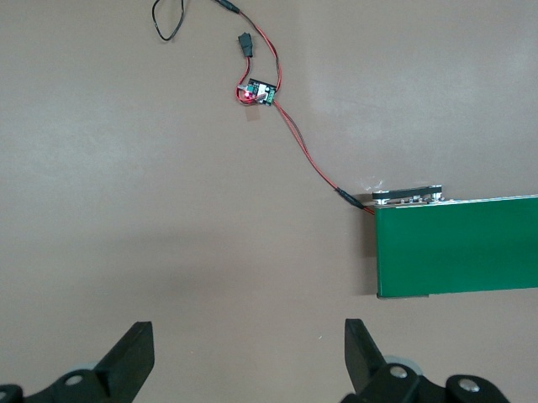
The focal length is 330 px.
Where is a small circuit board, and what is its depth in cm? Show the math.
Pixel: (256, 88)
Edges: (246, 88), (273, 96)
Size in the image = sqrt((273 - 246)^2 + (96 - 88)^2) = 28 px
Actual size: about 4.9 cm
Distance = focal length * actual size / size in the image = 330 * 4.9 / 28 = 57.8 cm
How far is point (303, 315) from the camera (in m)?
0.615
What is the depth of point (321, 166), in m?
0.581
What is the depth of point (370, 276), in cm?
60.2
